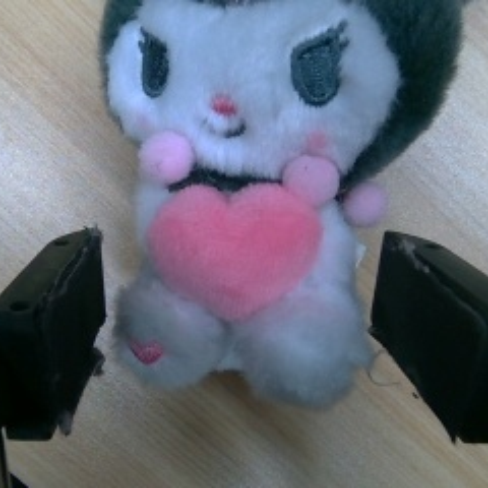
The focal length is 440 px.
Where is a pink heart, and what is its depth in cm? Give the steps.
Position in the image: (234, 242)
Edges: (169, 203), (298, 280)
Span in pixels = √((298 - 169)² + (280 - 203)²) = 150 px
Physical span ≈ 2.7 cm
Distance = focal length · physical span / span in pixels = 440 · 2.7 / 150 = 7.9 cm
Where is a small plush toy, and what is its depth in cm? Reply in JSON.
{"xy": [273, 94], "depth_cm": 7.7}
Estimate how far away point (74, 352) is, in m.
0.078
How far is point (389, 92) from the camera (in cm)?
7.6
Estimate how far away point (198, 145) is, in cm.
8.5
